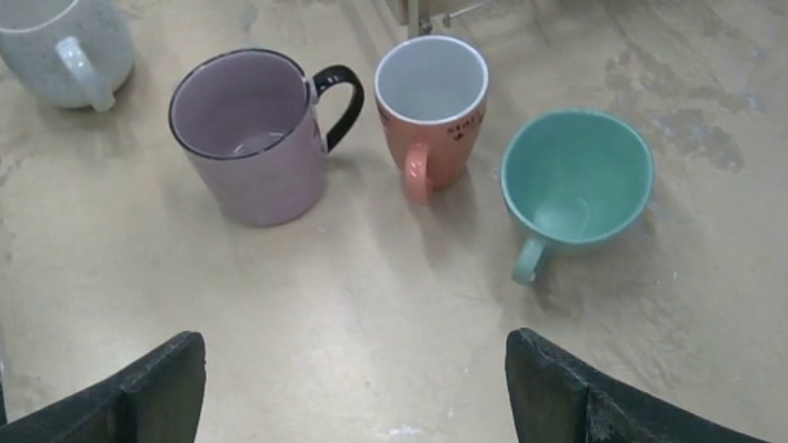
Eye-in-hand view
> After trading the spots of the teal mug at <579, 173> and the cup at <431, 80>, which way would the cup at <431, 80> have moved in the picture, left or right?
Right.
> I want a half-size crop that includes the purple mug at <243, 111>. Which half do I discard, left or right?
Right.
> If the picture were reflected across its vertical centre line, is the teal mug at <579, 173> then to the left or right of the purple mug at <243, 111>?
Left.
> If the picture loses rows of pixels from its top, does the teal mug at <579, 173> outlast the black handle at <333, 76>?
Yes.
